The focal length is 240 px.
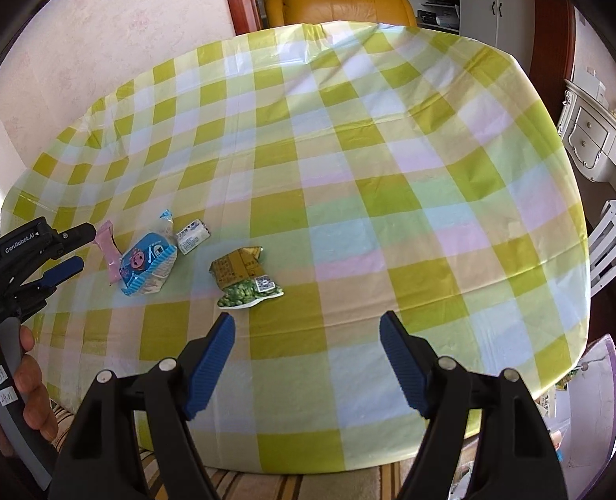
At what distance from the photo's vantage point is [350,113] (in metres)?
0.31

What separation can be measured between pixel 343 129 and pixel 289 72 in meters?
0.21

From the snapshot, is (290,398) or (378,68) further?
(378,68)

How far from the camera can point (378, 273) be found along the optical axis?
0.609 ft

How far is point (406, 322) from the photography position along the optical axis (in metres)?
0.16

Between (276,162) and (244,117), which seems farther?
(244,117)

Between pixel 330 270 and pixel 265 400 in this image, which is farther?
pixel 330 270

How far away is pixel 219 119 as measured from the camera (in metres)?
0.36

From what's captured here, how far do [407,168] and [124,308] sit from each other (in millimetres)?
344

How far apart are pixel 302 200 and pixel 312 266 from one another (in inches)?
3.11

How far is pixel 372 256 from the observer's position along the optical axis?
0.20m

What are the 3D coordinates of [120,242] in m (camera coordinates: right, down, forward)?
(-0.253, -0.011, 0.254)

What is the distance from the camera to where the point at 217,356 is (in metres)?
0.09

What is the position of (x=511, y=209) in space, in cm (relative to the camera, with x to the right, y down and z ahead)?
(21.3, -4.3, 18.5)

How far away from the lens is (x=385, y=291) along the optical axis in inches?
6.94

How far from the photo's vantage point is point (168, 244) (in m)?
0.18

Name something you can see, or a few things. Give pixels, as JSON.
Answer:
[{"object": "purple-rimmed box", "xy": [614, 392]}]

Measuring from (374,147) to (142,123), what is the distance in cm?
47.0
